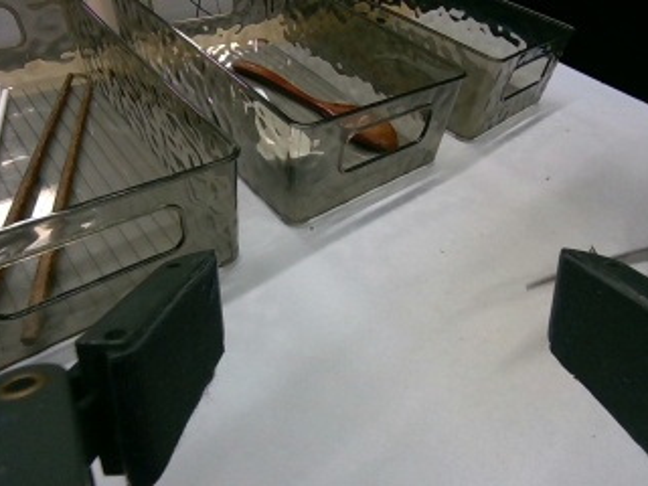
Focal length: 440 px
**Please tell me the depth of the bins at pixel (329, 152) as seen from the camera. Spell it out.**
ten inches

**Tell me the distance between the camera and the point at (33, 231). Spell it out.**
seven inches

**what is distance of the point at (361, 169) to the camera
Spell it out.**
twelve inches

